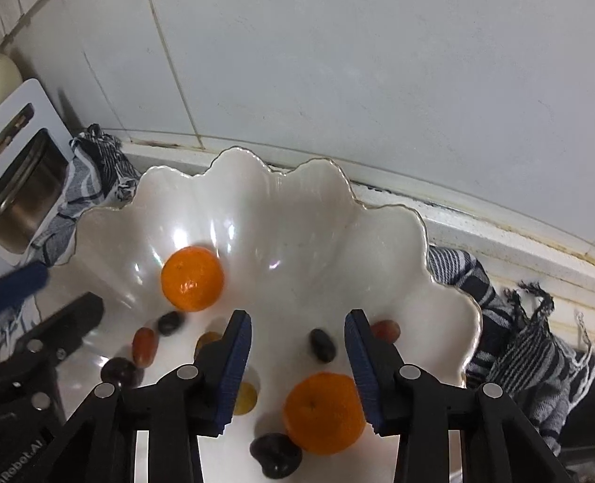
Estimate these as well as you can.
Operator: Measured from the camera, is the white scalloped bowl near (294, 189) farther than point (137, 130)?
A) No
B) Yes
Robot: A
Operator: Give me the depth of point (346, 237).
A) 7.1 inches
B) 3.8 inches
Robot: A
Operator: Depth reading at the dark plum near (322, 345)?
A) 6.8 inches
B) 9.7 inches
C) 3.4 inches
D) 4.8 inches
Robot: A
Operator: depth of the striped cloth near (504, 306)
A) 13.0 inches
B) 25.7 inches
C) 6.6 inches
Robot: C
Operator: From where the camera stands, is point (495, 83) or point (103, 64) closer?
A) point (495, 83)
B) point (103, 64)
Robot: A
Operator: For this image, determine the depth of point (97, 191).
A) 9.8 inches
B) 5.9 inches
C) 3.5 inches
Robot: A
